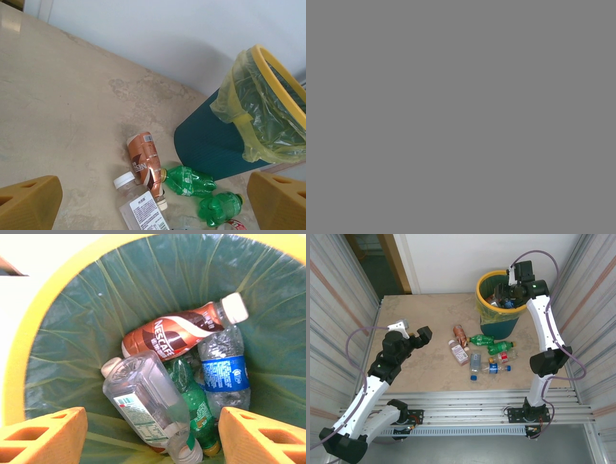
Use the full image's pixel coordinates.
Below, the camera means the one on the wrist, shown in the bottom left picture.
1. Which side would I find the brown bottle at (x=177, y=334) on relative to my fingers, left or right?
Right, judging by the image.
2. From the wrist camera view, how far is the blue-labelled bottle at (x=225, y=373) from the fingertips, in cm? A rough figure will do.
roughly 16 centimeters
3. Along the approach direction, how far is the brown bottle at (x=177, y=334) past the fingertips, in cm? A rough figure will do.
14 centimeters along the approach axis.
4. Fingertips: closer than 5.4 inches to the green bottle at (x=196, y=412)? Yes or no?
No.
